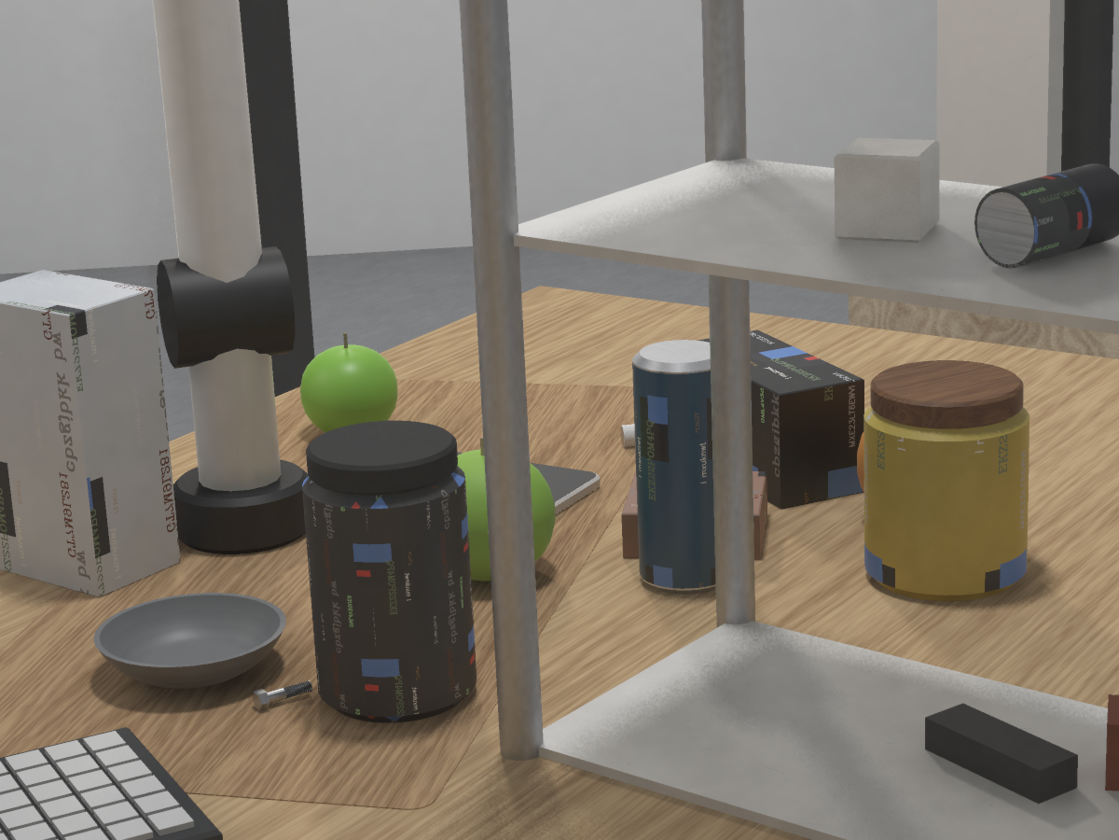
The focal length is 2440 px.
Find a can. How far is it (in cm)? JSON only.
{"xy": [674, 466], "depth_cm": 132.7}
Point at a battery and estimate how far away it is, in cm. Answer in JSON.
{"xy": [1048, 216], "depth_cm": 98.2}
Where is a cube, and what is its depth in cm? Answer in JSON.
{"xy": [887, 189], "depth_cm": 103.8}
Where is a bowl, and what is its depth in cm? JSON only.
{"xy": [190, 638], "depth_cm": 130.7}
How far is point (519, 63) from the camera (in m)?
4.821
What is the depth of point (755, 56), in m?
4.852
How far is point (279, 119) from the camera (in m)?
3.261
